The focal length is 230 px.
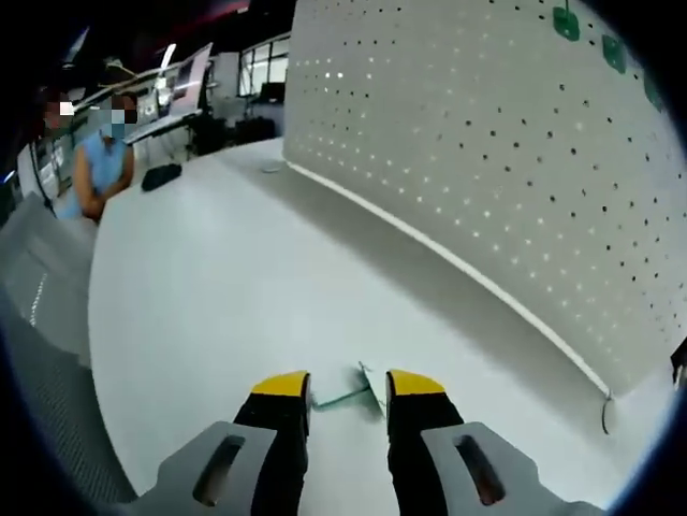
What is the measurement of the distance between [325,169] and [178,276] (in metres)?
0.258

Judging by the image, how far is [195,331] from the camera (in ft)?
0.482

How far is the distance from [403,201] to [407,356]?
18.0cm

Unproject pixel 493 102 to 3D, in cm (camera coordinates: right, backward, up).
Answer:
(13.1, -13.2, 14.7)

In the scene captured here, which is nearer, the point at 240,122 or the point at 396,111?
the point at 396,111

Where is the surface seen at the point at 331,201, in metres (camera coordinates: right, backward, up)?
(-0.023, -0.310, 0.091)

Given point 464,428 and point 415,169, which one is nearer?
point 464,428

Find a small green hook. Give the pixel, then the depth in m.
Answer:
(354, 393), 0.134 m

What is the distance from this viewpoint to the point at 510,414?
0.120m

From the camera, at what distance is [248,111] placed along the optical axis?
224.5 cm

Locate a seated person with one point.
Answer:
[99,177]

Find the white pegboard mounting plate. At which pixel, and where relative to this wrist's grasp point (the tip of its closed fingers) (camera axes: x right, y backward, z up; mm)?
(483, 140), offset (115, -32, 172)

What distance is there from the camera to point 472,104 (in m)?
0.148

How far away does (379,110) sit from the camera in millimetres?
220

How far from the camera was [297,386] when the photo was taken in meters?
0.086

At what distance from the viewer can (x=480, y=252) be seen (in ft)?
0.710

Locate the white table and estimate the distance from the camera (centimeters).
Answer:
(215, 269), 19.6 centimeters

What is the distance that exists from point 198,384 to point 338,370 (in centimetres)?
10.3

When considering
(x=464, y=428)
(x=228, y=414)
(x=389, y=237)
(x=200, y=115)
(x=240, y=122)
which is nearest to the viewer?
(x=464, y=428)

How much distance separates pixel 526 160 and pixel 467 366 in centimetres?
18.5

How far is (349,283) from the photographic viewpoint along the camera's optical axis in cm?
20.5
